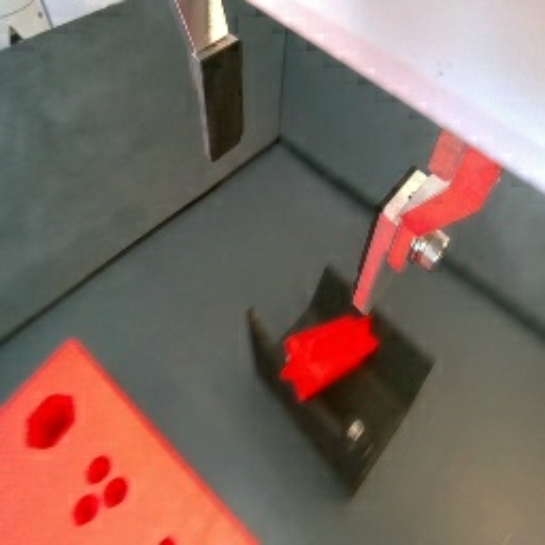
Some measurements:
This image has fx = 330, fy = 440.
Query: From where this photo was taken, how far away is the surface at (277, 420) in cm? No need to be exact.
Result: 30 cm
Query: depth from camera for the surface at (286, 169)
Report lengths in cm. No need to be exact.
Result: 49 cm
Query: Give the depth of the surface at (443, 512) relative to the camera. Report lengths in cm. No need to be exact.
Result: 26 cm
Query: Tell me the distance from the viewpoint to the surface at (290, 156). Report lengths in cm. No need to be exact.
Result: 50 cm
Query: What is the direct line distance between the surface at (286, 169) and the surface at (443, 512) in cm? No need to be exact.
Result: 36 cm
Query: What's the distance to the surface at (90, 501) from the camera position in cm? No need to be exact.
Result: 23 cm
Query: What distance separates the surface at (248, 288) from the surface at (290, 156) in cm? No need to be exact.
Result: 20 cm
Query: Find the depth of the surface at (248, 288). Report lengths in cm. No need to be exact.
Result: 38 cm
